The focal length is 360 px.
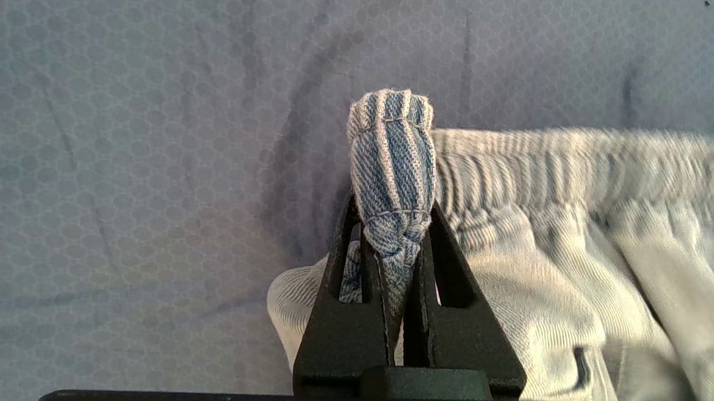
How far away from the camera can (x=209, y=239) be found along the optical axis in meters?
0.18

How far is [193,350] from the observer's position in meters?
0.18

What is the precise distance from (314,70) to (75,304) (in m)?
0.16

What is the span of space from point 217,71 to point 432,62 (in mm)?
115

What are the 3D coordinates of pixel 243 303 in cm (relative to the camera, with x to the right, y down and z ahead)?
(-5.8, 5.0, 18.2)

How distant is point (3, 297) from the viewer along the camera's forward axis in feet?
0.51

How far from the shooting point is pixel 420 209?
0.10 m

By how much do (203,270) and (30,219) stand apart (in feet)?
0.25

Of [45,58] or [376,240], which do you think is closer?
[376,240]

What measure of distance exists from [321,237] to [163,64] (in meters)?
0.11

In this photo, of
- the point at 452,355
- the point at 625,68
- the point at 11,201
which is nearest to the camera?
the point at 452,355

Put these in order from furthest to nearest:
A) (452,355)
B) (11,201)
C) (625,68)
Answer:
(625,68), (11,201), (452,355)

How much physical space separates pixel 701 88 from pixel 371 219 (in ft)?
0.94

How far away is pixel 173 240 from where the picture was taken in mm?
174

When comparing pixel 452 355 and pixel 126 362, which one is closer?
pixel 452 355

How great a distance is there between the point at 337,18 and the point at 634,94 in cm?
19.9

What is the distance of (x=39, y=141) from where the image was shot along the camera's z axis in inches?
6.18

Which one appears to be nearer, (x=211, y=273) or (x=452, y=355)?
(x=452, y=355)

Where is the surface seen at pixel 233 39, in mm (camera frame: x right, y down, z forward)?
(-61, -82, 177)

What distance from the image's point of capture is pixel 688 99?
0.24 metres

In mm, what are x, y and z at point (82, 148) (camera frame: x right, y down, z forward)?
(-125, -26, 162)

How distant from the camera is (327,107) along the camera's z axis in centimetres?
19.0

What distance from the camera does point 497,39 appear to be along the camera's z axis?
0.694 ft
